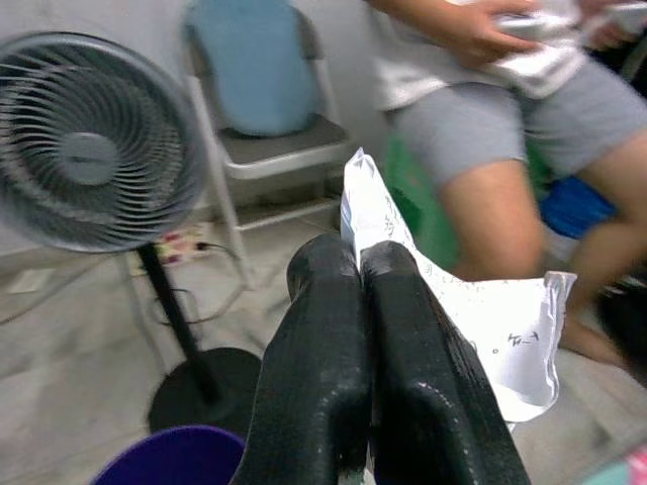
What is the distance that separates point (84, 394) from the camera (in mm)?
963

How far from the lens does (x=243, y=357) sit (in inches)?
39.21

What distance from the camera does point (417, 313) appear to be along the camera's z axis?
0.216ft

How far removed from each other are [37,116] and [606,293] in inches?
45.67

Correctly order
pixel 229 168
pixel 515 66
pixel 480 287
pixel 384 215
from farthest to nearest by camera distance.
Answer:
pixel 229 168 > pixel 515 66 > pixel 480 287 > pixel 384 215

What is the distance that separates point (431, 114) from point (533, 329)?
62.6cm

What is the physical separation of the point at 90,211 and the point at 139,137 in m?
0.112

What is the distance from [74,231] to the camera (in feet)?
1.668

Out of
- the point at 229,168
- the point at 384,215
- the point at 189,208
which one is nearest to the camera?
the point at 384,215

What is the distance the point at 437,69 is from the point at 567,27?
0.693ft

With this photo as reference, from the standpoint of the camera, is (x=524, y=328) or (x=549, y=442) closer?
(x=524, y=328)

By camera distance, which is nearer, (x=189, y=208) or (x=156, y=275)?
(x=189, y=208)

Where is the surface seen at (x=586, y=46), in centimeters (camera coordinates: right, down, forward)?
(47.2, -34.5, 73.1)

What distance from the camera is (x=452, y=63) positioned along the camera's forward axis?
2.228 ft

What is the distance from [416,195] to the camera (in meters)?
0.942

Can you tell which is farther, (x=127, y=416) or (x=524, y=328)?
(x=127, y=416)

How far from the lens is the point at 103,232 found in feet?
1.701

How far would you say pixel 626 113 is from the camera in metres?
0.696

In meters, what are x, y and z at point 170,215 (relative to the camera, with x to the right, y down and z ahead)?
(-0.198, -0.030, 0.530)

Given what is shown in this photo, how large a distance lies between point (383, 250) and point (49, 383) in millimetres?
1180

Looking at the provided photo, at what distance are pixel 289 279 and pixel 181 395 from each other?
952 millimetres

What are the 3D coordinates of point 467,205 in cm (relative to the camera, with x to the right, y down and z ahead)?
(22.5, -5.2, 63.9)

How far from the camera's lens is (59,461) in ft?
2.811
